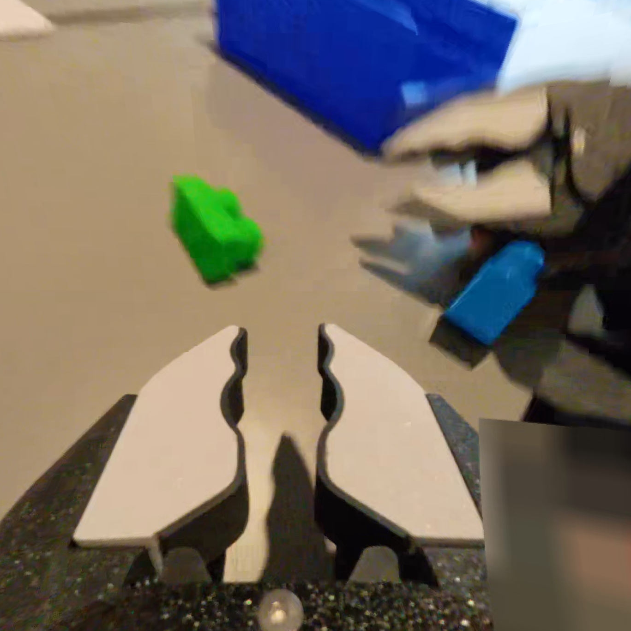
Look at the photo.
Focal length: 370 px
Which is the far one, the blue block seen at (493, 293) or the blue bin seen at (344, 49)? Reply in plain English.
The blue bin is more distant.

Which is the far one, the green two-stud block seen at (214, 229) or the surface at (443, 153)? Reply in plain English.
The surface at (443, 153) is more distant.

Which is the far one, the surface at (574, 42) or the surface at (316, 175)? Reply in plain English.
The surface at (574, 42) is more distant.

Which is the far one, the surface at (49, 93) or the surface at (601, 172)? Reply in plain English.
The surface at (49, 93) is more distant.

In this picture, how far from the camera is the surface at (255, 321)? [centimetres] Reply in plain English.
It's roughly 22.2 cm from the lens.

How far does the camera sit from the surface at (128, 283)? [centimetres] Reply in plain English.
21.6 cm, roughly.

